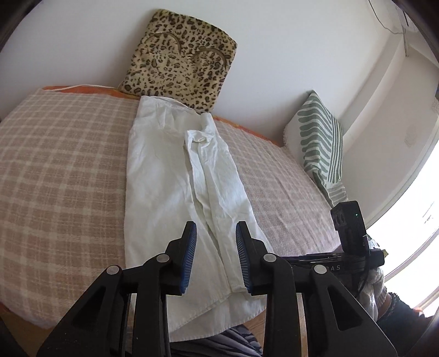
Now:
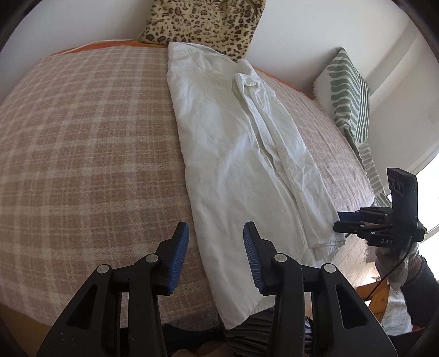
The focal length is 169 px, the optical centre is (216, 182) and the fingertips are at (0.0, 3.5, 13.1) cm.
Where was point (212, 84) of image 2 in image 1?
[165, 142]
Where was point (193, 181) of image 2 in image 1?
[128, 228]
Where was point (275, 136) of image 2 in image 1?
[209, 187]
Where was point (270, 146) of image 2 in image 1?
[202, 196]
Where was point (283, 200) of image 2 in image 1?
[204, 245]
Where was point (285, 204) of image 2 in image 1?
[207, 249]
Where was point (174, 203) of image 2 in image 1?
[114, 243]
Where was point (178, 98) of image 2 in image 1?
[131, 156]
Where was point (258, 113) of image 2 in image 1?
[199, 166]
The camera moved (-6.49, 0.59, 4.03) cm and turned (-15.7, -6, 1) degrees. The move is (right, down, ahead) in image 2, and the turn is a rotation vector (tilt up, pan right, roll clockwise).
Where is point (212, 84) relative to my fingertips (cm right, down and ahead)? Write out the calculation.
In image 1: (165, 142)
Lens distortion: too large to triangulate
Depth ~ 25.3 cm
Right of the camera ~ -0.8 cm
Down from the camera ~ -16.6 cm
From the fingertips = (right, down, depth) - fingertips = (-0.8, -16.6, 25.3) - (0.0, 3.5, 13.1) = (-0.8, -20.1, 12.2) cm
Between the fingers? no
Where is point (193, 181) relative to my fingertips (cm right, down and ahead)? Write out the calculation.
In image 1: (128, 228)
Lens distortion: too large to triangulate
Depth ~ 15.8 cm
Right of the camera = (x - centre x) * depth / focal length = (193 - 216) * 15.8 / 169 = -2.2 cm
Down from the camera = (y - centre y) * depth / focal length = (181 - 182) * 15.8 / 169 = -0.1 cm
From the fingertips = (right, down, depth) - fingertips = (-2.2, -0.1, 15.8) - (0.0, 3.5, 13.1) = (-2.2, -3.6, 2.7) cm
Between the fingers? no
